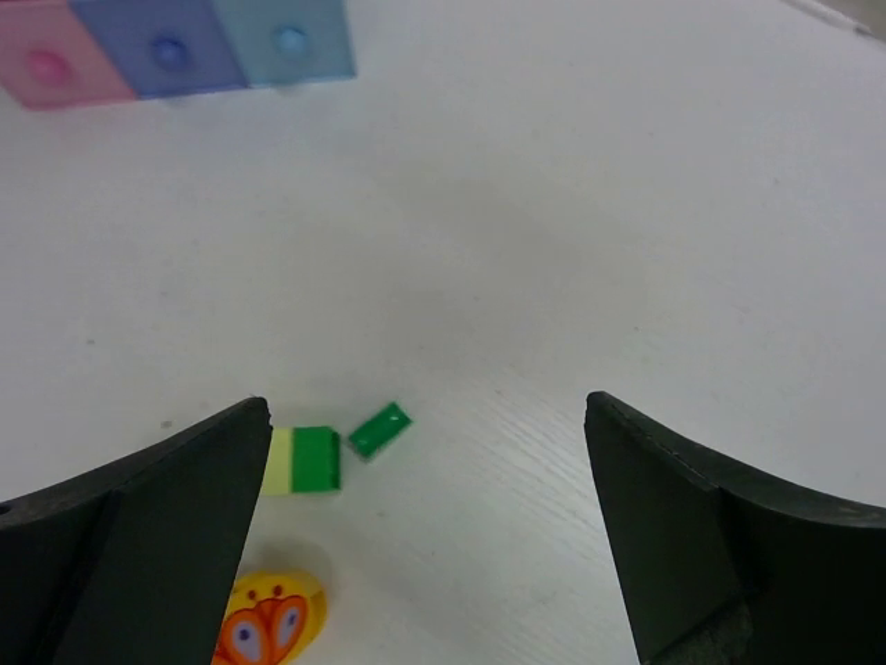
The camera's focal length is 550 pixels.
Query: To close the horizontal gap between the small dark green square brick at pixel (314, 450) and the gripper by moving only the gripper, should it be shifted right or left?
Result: left
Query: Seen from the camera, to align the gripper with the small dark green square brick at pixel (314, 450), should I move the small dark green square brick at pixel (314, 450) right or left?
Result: right
